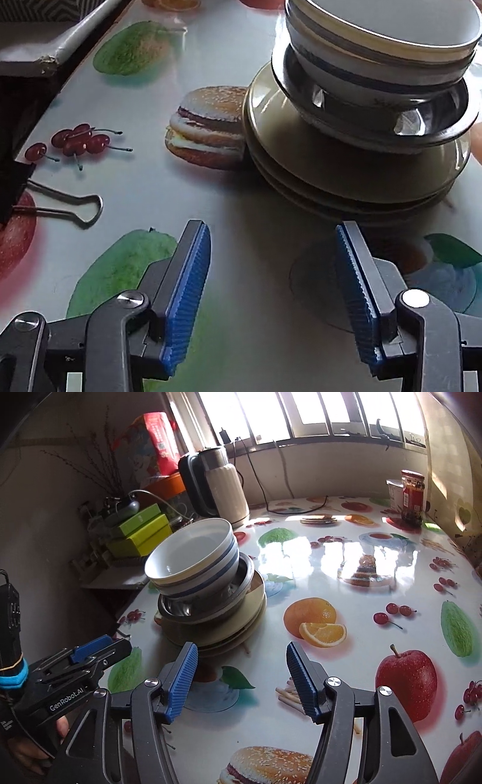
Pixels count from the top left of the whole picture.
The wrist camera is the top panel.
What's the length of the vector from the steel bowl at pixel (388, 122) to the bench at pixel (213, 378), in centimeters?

My estimate is 15.4 centimeters.

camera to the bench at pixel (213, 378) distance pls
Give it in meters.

About 0.154 meters.

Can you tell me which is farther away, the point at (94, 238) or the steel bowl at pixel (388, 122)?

The farther one is the point at (94, 238).

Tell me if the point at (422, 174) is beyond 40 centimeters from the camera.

No.

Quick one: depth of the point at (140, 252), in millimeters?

It's 193 millimeters away.

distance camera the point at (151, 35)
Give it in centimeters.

31.5 centimeters.

